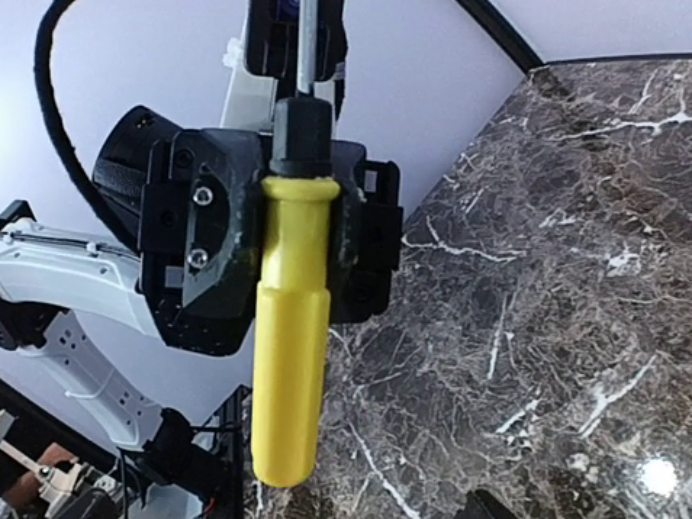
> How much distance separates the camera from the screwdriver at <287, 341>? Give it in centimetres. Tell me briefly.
Somewhere near 11.3cm.
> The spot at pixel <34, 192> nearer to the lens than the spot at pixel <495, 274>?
Nope.
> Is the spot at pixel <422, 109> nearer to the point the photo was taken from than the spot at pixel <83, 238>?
Nope.
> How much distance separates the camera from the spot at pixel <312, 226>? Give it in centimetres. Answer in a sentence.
It's about 11.1cm away.
